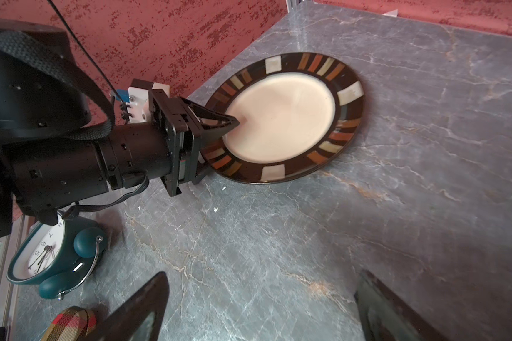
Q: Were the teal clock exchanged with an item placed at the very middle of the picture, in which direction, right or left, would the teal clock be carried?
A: Right
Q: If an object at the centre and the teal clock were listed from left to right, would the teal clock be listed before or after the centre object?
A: Before
